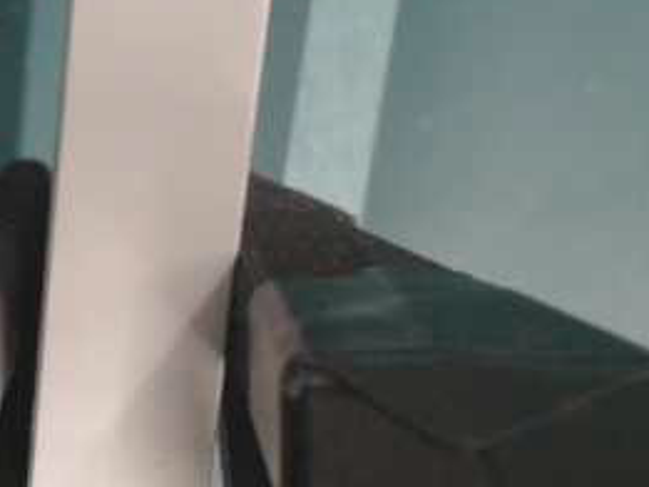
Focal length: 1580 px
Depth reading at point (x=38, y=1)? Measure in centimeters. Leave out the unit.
21
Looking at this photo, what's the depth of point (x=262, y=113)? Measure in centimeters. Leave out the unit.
22
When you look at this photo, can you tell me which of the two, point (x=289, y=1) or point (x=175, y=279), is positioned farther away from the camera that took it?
point (x=289, y=1)
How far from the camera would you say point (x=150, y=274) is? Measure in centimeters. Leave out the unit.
12
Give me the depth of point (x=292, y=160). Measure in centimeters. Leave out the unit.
23
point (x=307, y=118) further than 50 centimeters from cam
No.
